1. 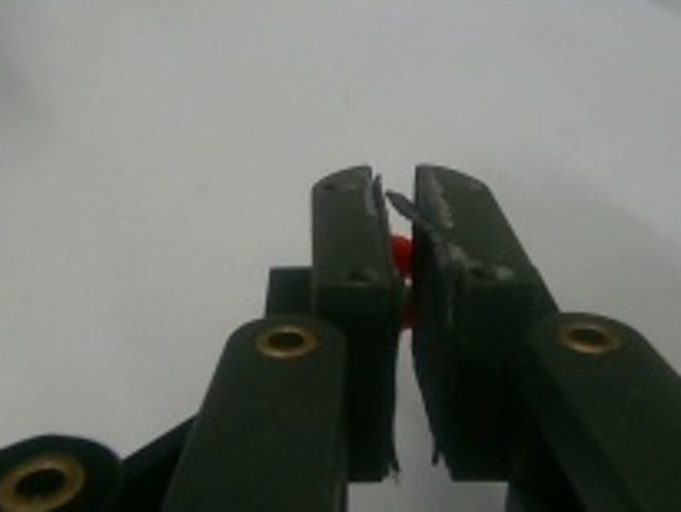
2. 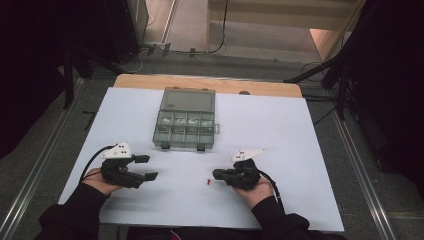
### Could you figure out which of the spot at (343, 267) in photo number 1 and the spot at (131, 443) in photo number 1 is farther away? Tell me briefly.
The spot at (131, 443) in photo number 1 is farther.

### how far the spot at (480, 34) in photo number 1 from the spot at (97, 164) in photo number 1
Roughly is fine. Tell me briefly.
I'd say 10 centimeters.

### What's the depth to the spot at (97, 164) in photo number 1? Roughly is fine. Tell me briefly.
That's 19 centimeters.

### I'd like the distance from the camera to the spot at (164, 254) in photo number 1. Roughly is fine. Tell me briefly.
About 16 centimeters from the camera.

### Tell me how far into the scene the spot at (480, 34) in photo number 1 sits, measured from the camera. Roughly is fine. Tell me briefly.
Approximately 16 centimeters.

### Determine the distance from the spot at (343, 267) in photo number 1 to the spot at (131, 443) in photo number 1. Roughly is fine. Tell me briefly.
Just about 8 centimeters.

